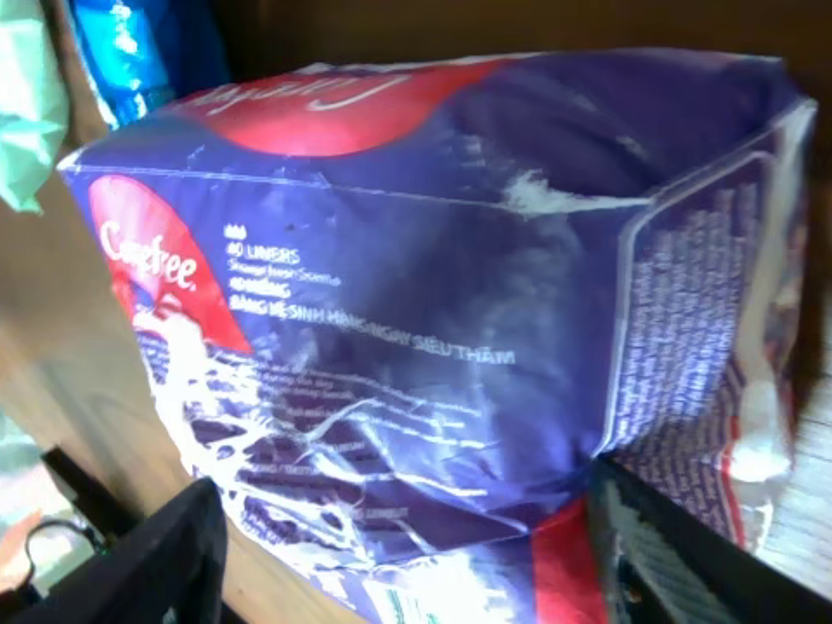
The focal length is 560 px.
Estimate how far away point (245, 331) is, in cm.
9.2
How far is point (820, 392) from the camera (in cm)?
9.6
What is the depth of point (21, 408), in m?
0.70
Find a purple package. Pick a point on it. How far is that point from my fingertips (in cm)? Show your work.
Where the fingertips would meet: at (387, 516), depth: about 9.5 cm
Purple package: at (453, 257), depth: about 6.6 cm
Forward = object depth - fingertip depth = 6.6 - 9.5 = -2.9 cm
Right of the fingertips: about 0.8 cm
Down from the fingertips: about -4.1 cm
Total distance = sqrt(forward^2 + right^2 + down^2) = sqrt((-2.9)^2 + 0.8^2 + (-4.1)^2) = 5.1 cm
